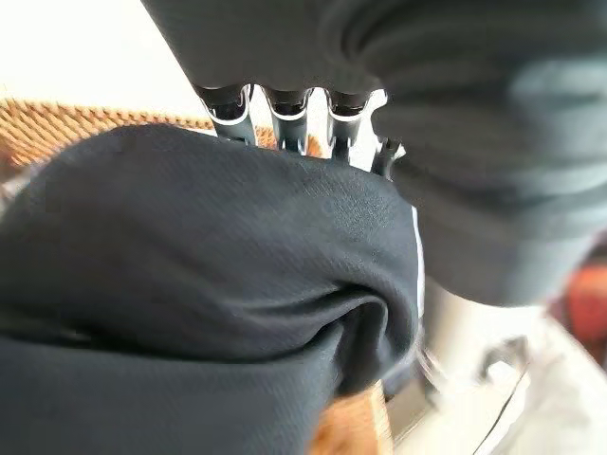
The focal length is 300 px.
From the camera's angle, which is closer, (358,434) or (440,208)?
(440,208)

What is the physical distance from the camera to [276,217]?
3.05 inches

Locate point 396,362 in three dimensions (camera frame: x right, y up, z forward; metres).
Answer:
(0.030, -0.041, 0.102)

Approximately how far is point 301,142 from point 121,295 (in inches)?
4.20

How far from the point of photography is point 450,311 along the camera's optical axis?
0.108 metres

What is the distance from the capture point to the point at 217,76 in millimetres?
81

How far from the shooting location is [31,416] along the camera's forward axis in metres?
0.070

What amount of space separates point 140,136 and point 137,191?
0.057 feet

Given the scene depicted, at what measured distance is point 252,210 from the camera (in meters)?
0.077

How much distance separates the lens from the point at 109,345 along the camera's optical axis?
0.080 metres

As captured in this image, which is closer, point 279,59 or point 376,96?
point 279,59

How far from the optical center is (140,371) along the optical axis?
0.075m

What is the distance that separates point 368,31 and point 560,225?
0.055m

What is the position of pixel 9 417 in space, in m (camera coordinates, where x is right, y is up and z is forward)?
(-0.071, -0.041, 0.069)

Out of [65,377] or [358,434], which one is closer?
[65,377]

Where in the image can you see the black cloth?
[189,284]

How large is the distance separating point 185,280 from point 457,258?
73 mm

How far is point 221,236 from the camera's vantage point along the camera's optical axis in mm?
75
